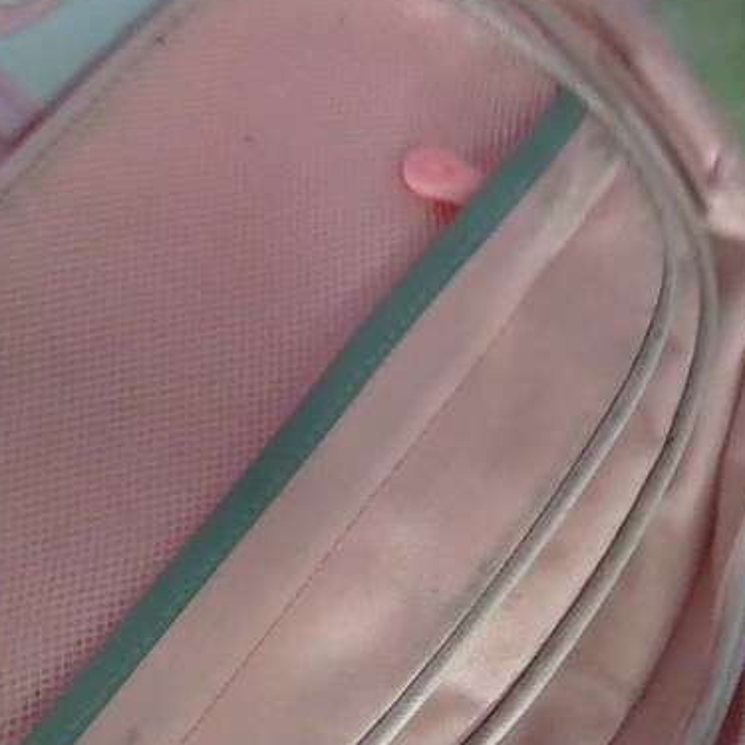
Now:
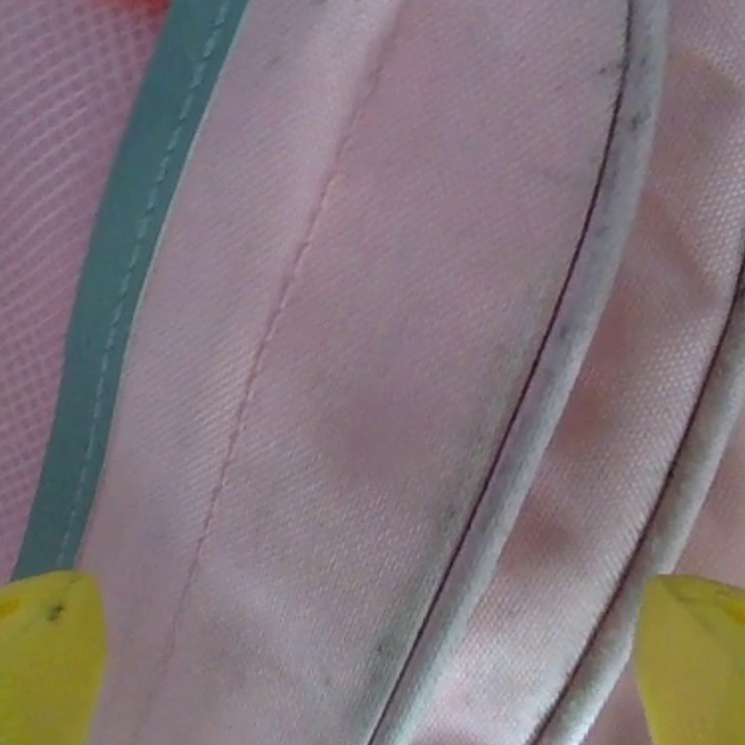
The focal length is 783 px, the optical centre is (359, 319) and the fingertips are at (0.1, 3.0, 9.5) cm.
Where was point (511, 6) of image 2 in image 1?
[612, 267]
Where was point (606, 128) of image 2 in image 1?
[645, 333]
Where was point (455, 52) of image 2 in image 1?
[583, 278]
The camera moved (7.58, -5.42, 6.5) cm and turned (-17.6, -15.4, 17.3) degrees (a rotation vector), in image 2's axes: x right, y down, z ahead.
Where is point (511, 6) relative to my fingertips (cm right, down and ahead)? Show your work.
In image 1: (612, 267)
Lens distortion: small
With the camera's turn undone = (612, 267) rotated by (17.6, 15.4, -17.3) degrees = (834, -143)
Parallax in x = 834 - 511 = 323 px
Pixels from centre = 834 - 359 = 475 px
Depth = (focal length * move right - pixels from centre * move ahead) / parallax = (783 * 7.58 - 475 * 6.5) / 323 = (5935.14 - 3087.5) / 323 = 2847.64 / 323 = 8.8 cm
Right of the camera = (x - centre x) * depth / focal length = (511 - 359) * 8.8 / 783 = 1.7 cm
Down from the camera = (y - centre y) * depth / focal length = (6 - 319) * 8.8 / 783 = -3.5 cm
Offset = (right, down, depth) - fingertips = (1.7, -3.5, 8.8) - (0.1, 3.0, 9.5) = (1.6, -6.5, -0.7) cm
If I closed now, would that point be between the fingertips? no
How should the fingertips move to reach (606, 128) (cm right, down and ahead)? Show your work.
In image 1: (645, 333)
Lens distortion: small
With the camera's turn undone = (645, 333) rotated by (17.6, 15.4, -17.3) degrees = (893, -75)
Parallax in x = 893 - 606 = 287 px
Pixels from centre = 893 - 359 = 534 px
Depth = (focal length * move right - pixels from centre * move ahead) / parallax = (783 * 7.58 - 534 * 6.5) / 287 = (5935.14 - 3471) / 287 = 2464.14 / 287 = 8.6 cm
Right of the camera = (x - centre x) * depth / focal length = (606 - 359) * 8.6 / 783 = 2.7 cm
Down from the camera = (y - centre y) * depth / focal length = (128 - 319) * 8.6 / 783 = -2.1 cm
Offset = (right, down, depth) - fingertips = (2.7, -2.1, 8.6) - (0.1, 3.0, 9.5) = (2.6, -5.1, -0.9) cm
If I closed now, would that point be between the fingertips? no
